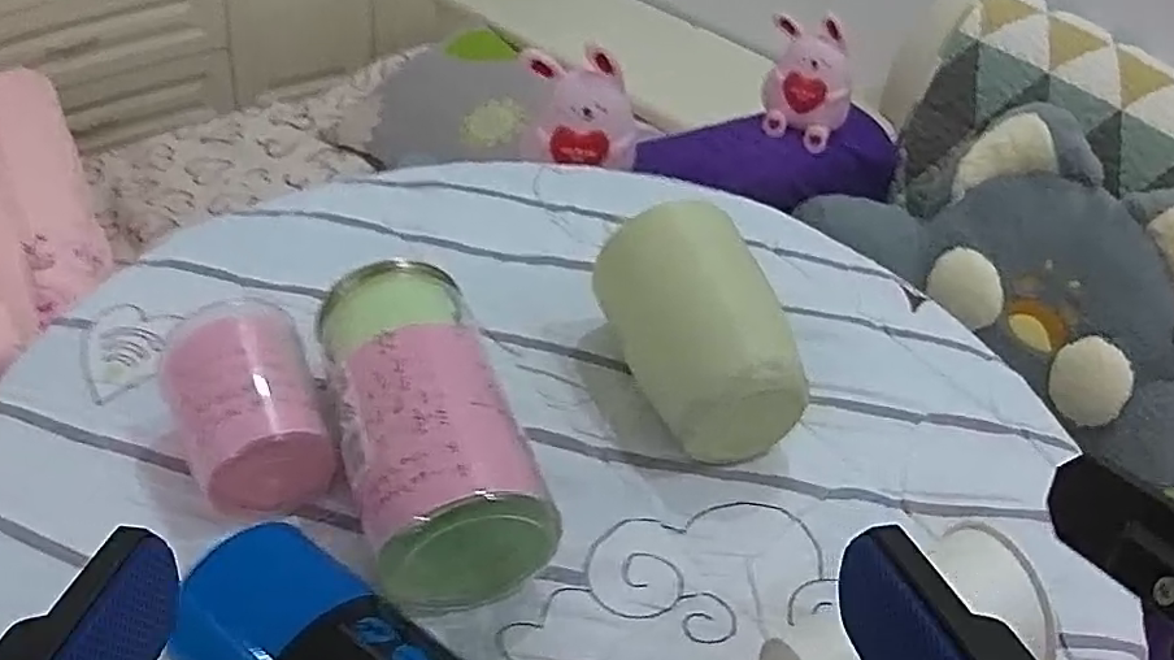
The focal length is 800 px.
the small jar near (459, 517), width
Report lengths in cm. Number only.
6.2
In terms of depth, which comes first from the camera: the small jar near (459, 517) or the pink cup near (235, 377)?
small jar
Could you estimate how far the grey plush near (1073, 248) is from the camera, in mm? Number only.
688
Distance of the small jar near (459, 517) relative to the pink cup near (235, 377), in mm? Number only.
104
